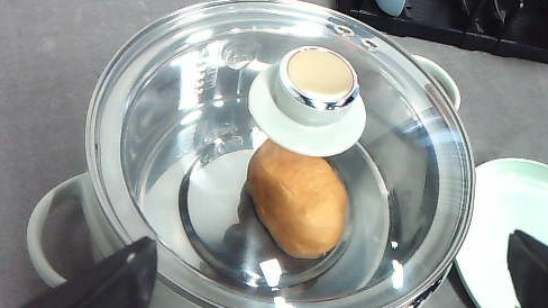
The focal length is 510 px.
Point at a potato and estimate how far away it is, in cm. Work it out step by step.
Location: (299, 195)
Opposite edges: (263, 144), (332, 246)
Size in the image = √((332 - 263)² + (246 - 144)²) = 123 px
Actual size ≈ 8.7 cm
Depth = focal length · actual size / size in the image = 510 · 8.7 / 123 = 36.1 cm
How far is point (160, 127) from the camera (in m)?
0.364
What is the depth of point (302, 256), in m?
0.363
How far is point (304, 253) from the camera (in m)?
0.358
